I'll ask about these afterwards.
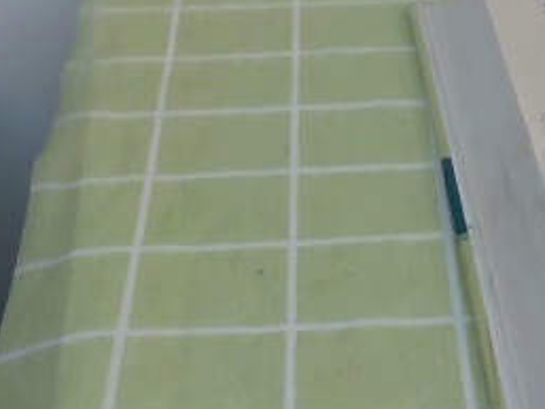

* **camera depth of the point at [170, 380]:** 0.362 metres
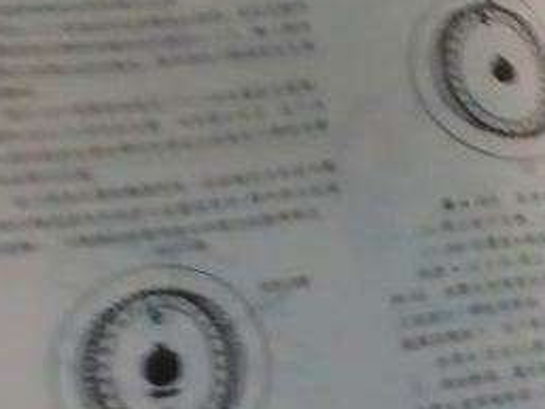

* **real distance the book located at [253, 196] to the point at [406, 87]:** 0.049 metres
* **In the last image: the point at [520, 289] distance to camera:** 0.294 metres
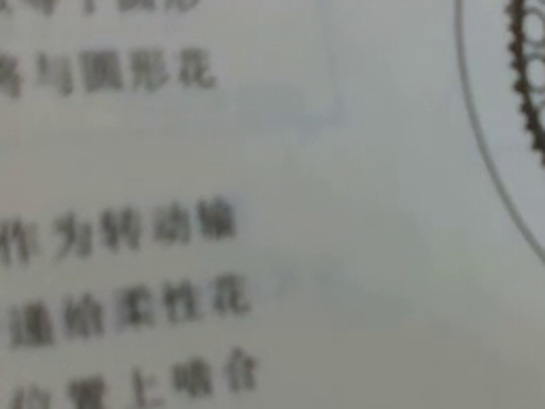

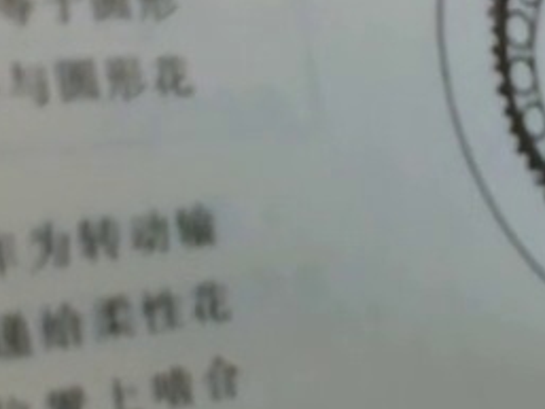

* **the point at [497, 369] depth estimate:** 0.112 metres
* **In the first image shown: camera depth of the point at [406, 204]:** 0.419 metres
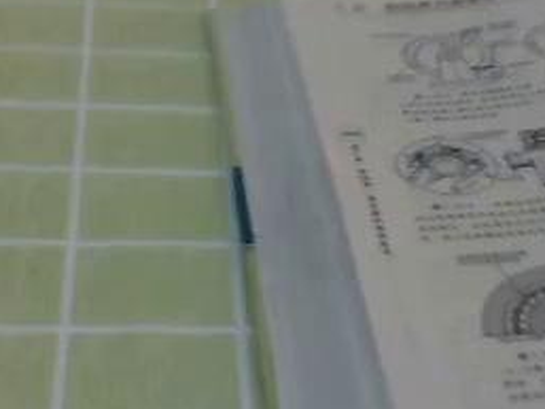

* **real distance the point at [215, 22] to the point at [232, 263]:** 0.154 metres
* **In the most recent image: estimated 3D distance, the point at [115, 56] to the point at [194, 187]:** 0.091 metres
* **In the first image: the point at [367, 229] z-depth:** 0.410 metres
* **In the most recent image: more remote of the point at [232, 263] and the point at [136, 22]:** the point at [136, 22]
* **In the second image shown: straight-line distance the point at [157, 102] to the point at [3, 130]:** 0.035 metres
